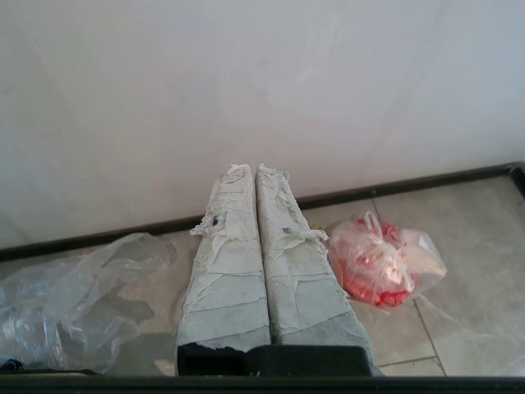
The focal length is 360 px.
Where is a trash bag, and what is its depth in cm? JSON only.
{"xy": [387, 266], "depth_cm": 68.2}
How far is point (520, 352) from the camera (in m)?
0.679
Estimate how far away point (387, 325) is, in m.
0.717
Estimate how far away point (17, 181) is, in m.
0.631
